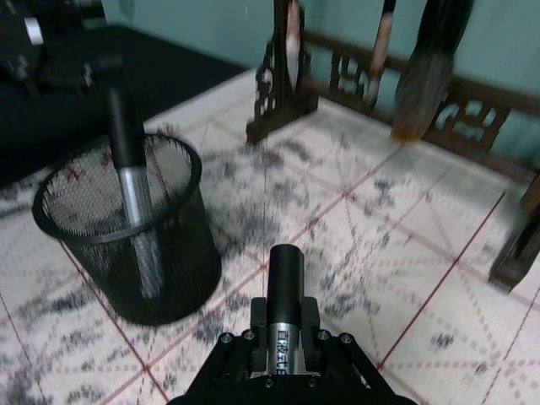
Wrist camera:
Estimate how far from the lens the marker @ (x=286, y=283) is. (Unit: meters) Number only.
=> 0.166
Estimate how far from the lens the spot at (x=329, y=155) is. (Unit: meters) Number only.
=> 0.337
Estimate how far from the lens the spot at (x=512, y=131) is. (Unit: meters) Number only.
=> 0.311
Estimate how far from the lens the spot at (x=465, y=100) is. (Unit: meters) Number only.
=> 0.225
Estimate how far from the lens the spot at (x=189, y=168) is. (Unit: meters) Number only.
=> 0.206
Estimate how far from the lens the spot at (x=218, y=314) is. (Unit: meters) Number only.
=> 0.225
